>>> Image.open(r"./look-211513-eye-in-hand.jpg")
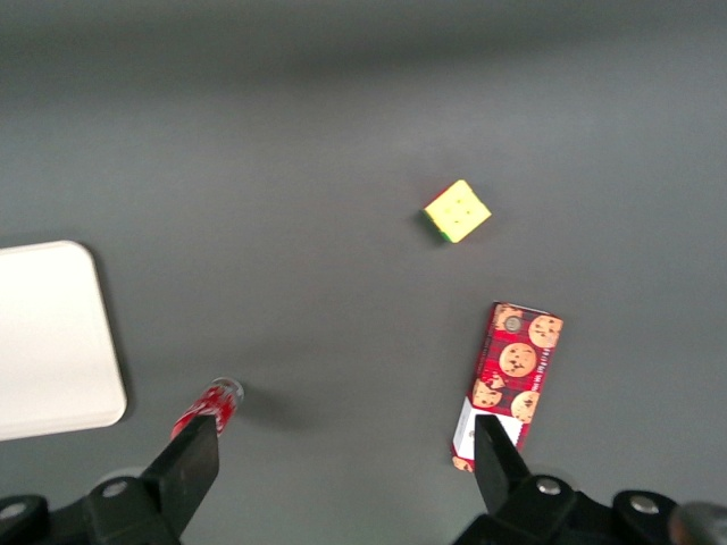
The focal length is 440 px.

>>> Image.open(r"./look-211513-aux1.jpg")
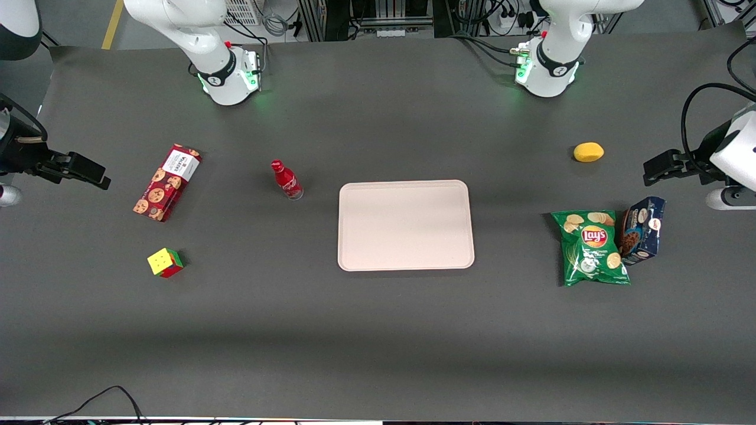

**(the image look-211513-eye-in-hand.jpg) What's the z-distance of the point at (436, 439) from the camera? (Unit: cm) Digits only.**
64.0

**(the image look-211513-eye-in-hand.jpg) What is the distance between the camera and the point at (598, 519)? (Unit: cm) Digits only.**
9.2

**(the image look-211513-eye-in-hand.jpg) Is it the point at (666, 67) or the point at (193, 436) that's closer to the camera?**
point at (193, 436)

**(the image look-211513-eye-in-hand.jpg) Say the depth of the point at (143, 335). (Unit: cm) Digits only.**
61.2

